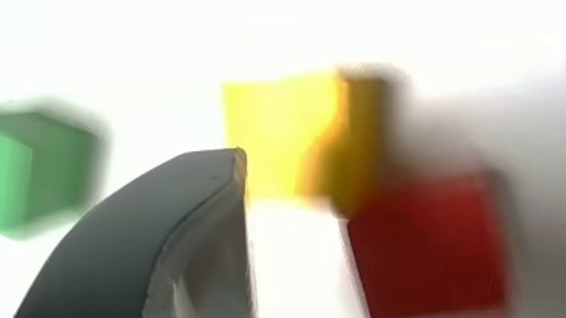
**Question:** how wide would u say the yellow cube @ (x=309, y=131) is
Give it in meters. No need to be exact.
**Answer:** Maybe 0.04 meters.

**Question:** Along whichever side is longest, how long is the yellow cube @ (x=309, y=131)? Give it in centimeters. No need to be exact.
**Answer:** around 5 centimeters

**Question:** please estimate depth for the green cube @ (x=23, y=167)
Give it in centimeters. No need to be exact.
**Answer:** 23 centimeters or so.

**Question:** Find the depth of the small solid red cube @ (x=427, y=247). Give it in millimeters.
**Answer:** Close to 177 millimeters.

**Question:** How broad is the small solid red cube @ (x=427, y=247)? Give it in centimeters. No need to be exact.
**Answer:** Somewhere near 4 centimeters.

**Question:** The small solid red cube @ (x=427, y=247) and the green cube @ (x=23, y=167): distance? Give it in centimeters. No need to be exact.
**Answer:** I get 15 centimeters.

